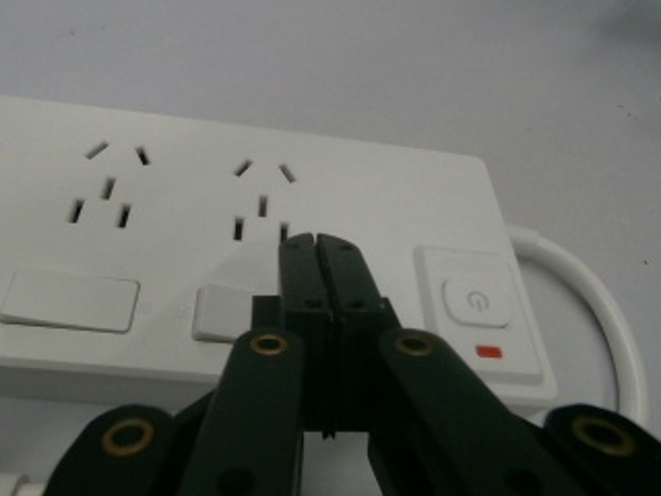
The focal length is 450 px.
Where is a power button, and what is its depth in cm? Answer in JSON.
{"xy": [476, 298], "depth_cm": 11.9}
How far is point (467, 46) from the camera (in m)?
0.243
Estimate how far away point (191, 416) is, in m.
0.064
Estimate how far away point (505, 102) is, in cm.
21.8
